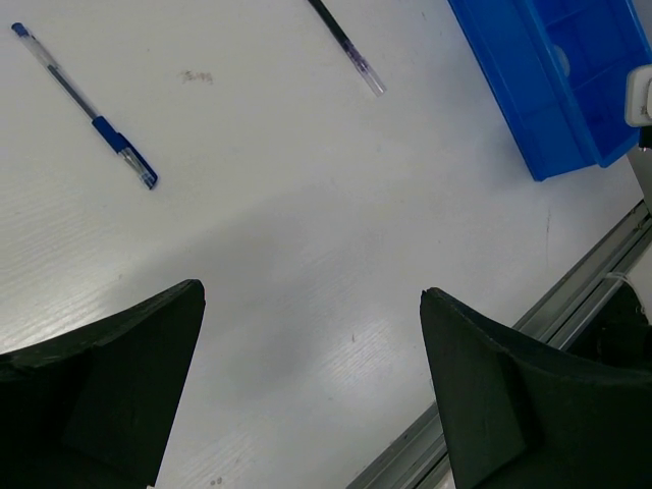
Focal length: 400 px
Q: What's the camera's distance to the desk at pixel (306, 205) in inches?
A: about 14.8 inches
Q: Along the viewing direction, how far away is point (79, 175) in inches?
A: about 11.8 inches
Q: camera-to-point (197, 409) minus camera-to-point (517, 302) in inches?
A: about -6.4 inches
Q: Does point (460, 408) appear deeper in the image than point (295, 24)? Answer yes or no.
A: no
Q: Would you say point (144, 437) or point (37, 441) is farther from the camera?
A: point (144, 437)
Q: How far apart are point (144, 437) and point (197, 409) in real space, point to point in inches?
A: about 9.1 inches
